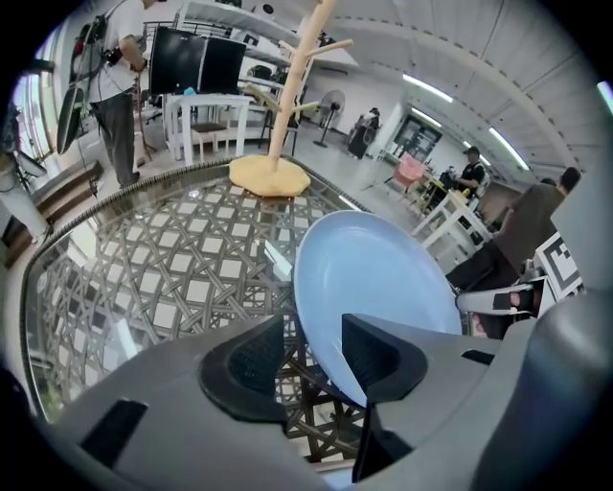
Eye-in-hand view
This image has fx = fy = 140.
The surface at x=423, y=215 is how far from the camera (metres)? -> 2.582 metres.
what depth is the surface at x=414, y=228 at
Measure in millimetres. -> 2029 millimetres.
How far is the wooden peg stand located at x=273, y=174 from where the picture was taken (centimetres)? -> 25.2 centimetres.
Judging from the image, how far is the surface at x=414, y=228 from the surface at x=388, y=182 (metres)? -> 1.636 metres.
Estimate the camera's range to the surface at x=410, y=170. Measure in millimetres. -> 2625 millimetres.
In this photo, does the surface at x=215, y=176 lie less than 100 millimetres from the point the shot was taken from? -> Nope.
